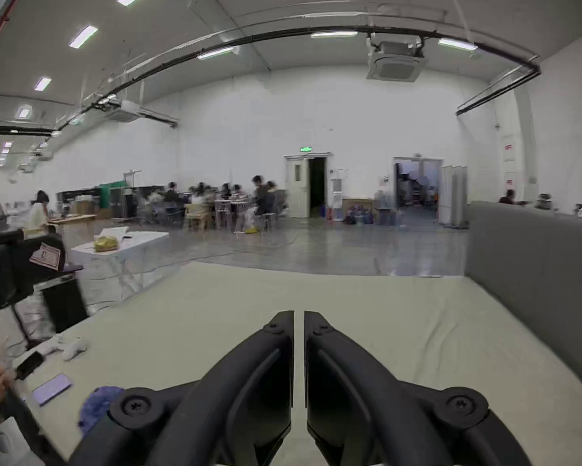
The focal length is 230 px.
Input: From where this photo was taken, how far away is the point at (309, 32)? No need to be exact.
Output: 2.7 m
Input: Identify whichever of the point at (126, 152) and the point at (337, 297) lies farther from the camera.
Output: The point at (126, 152)
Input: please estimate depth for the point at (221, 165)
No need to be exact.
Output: 7.7 m
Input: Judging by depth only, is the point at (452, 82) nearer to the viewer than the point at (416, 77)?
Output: No
